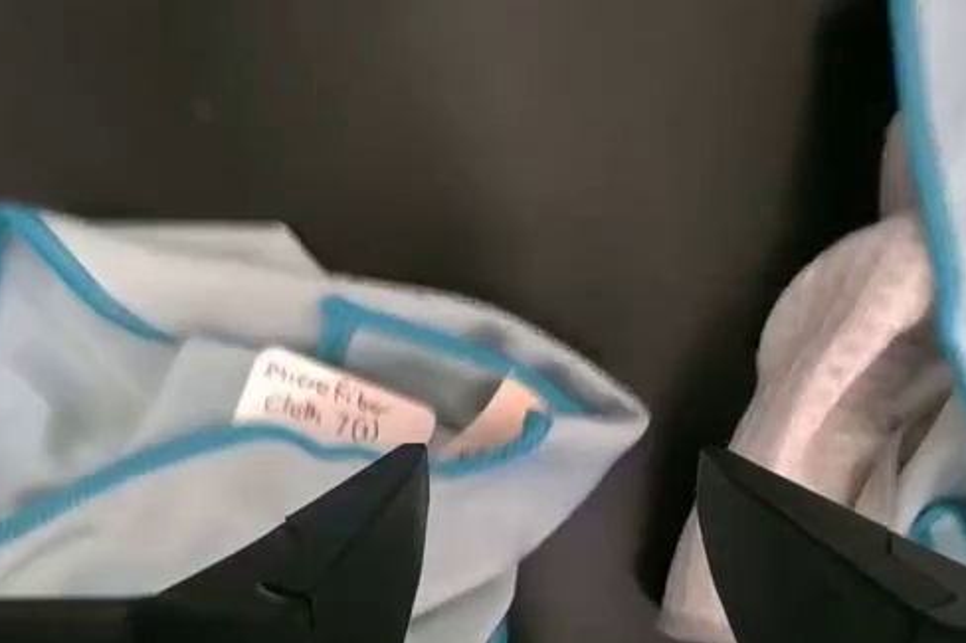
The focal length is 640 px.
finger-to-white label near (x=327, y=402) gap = 77 millimetres.
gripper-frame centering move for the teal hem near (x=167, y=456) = Left: 97 millimetres and down: 23 millimetres.
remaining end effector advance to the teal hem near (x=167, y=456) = 46 millimetres.
